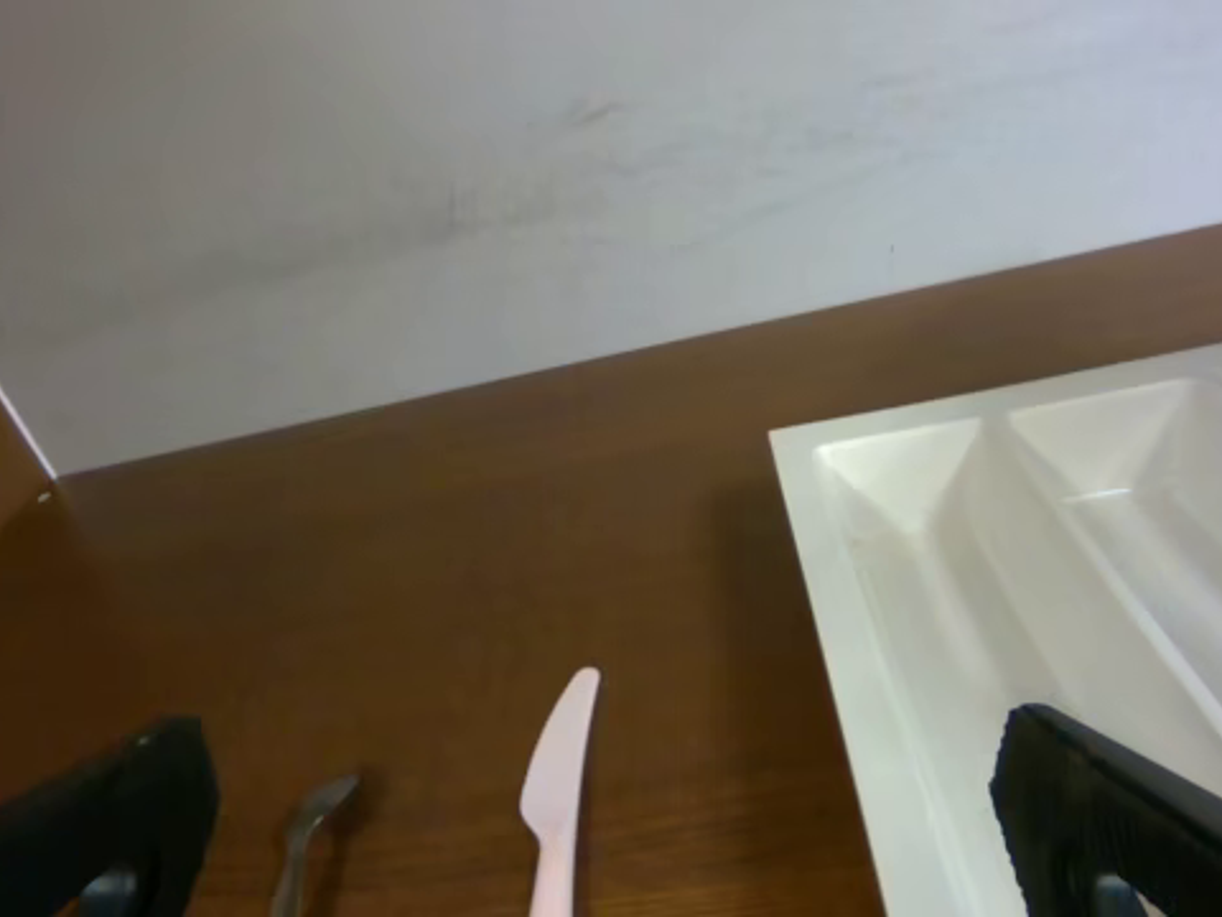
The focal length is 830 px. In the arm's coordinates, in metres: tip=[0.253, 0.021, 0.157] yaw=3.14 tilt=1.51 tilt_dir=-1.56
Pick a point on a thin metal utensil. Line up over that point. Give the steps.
Thin metal utensil: at (322, 801)
Spot straight below the gripper: below the picture
Gap right in the picture ≈ -0.149 m
Gap up in the picture ≈ 0.138 m
Picture right, in the arm's axes = (cos(yaw), sin(yaw)) = (cos(3.14), sin(3.14)) = (-1.000, 0.002)
Picture up, in the arm's axes = (-sin(yaw), cos(yaw)) = (-0.002, -1.000)
Move = gap right × picture right + gap up × picture up = -0.149 × (-1.000, 0.002) + 0.138 × (-0.002, -1.000) = (0.149, -0.138) m
New position = tip + move = (0.253, 0.021) + (0.149, -0.138) = (0.402, -0.117) m
Length of the move = √(0.149² + (-0.138)²) = 0.203 m
Already lined up (within 0.02 m)? 0.203 ≥ 0.02, so no
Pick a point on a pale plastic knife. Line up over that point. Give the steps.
Pale plastic knife: at (548, 803)
Spot straight below the gripper: below the picture
Gap right in the picture ≈ -0.061 m
Gap up in the picture ≈ 0.125 m
Picture right, in the arm's axes = (cos(yaw), sin(yaw)) = (cos(3.14), sin(3.14)) = (-1.000, 0.002)
Picture up, in the arm's axes = (-sin(yaw), cos(yaw)) = (-0.002, -1.000)
Move = gap right × picture right + gap up × picture up = -0.061 × (-1.000, 0.002) + 0.125 × (-0.002, -1.000) = (0.061, -0.125) m
New position = tip + move = (0.253, 0.021) + (0.061, -0.125) = (0.314, -0.104) m
Length of the move = √(0.061² + (-0.125)²) = 0.139 m
Already lined up (within 0.02 m)? 0.139 ≥ 0.02, so no
